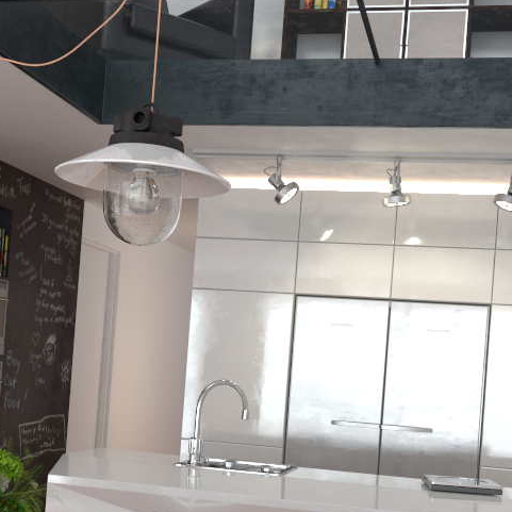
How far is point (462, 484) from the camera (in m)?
4.118
